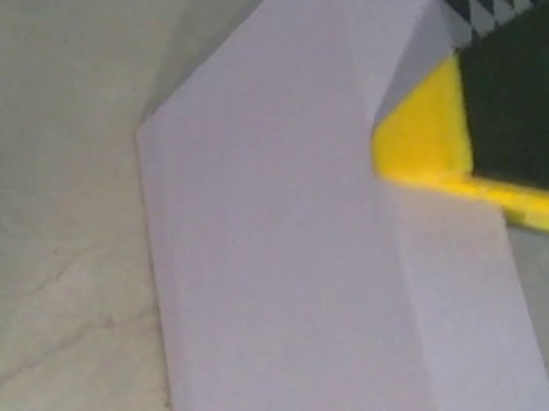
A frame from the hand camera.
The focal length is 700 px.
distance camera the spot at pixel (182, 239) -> 31.3 cm
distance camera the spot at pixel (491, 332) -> 20.2 cm
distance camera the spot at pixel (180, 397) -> 30.9 cm
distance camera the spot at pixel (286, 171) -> 25.2 cm
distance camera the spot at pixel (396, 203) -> 21.0 cm
